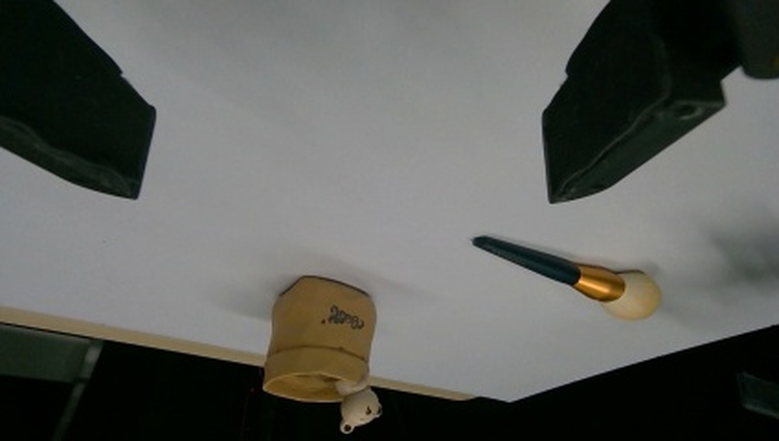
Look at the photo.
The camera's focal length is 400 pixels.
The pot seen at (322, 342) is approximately 7.6 cm in width.
